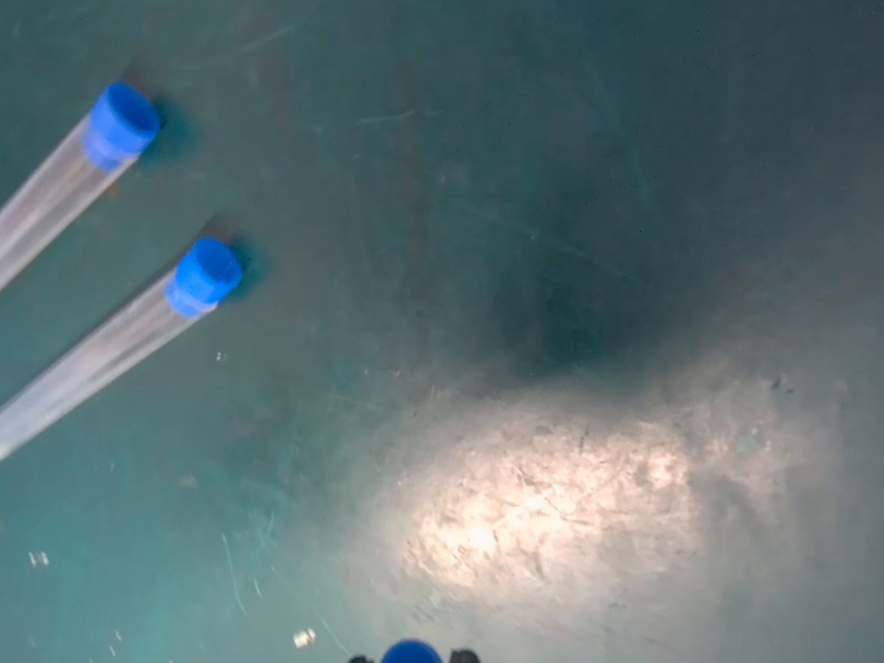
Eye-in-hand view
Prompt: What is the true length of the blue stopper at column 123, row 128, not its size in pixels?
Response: around 2.5 cm

